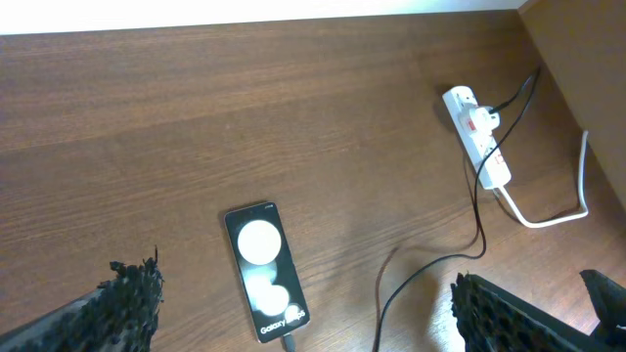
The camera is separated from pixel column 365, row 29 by 60.5 cm.
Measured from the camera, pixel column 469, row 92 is 62.7 cm away.
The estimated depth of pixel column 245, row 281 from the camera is 39.3 cm.
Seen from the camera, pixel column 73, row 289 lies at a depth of 33.3 cm.
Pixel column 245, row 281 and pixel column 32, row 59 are 37.1 cm apart.
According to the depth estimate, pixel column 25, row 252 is 32.7 cm from the camera.
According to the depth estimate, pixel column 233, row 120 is 45.4 cm from the camera.
